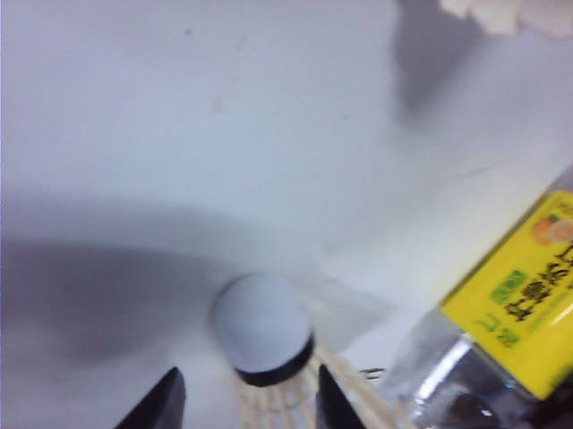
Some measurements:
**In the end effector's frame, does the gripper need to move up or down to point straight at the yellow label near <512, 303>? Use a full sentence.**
To aim directly at the yellow label near <512, 303>, the end effector must shift, in its own frame, down.

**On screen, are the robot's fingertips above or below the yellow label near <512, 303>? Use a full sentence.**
In the frame, the robot's fingertips are below the yellow label near <512, 303>.

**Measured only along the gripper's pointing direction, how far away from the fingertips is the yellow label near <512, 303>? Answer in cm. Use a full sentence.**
The approach depth from the fingertips to the yellow label near <512, 303> is about 8.1 cm.

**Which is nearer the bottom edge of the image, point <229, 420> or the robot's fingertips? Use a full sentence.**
Point <229, 420> is nearer the bottom of the image than the robot's fingertips.

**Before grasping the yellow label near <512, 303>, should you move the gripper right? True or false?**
True.

